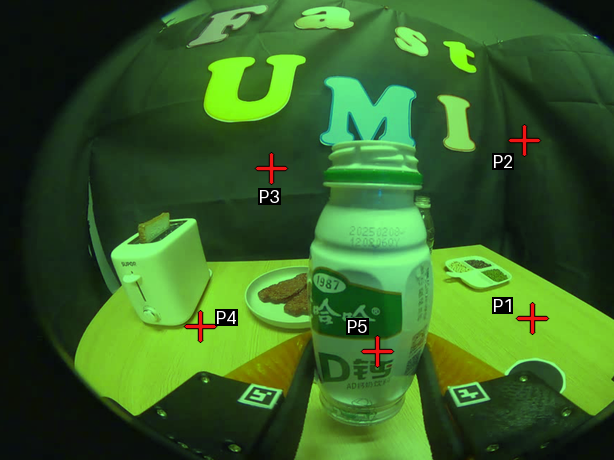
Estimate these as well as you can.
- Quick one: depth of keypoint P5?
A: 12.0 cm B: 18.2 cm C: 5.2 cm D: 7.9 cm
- D
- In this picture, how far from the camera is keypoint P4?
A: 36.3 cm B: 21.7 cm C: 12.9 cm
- A
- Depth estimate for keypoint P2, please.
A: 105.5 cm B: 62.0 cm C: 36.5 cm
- B
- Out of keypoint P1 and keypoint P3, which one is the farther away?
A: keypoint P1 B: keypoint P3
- B
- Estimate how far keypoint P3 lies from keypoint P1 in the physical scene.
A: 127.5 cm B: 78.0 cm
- B
